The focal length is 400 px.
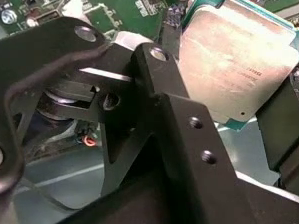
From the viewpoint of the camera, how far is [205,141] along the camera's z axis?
0.085 metres

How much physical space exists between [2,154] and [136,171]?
0.040 metres

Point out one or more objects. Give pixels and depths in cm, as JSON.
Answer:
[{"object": "cpu", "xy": [248, 41], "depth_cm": 13.6}]

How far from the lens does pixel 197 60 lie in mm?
143

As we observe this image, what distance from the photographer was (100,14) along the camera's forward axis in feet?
0.694

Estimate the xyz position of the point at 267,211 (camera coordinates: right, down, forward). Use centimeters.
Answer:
(2.5, 2.1, 8.4)

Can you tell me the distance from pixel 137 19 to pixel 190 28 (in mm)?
79

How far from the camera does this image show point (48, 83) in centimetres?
9.5

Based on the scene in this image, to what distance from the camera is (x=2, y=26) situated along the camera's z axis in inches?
8.80

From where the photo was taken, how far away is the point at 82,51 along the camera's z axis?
0.341 feet

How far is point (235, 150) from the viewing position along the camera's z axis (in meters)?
0.226

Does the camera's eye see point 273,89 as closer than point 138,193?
No

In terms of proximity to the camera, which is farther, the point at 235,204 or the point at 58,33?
the point at 58,33

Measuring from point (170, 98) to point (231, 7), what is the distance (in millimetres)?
58

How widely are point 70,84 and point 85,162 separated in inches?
7.24

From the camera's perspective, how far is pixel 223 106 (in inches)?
6.05

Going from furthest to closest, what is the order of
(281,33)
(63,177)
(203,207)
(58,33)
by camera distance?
(63,177) > (281,33) > (58,33) > (203,207)

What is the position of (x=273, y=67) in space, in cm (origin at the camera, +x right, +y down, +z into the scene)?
(4.5, -1.6, 14.0)
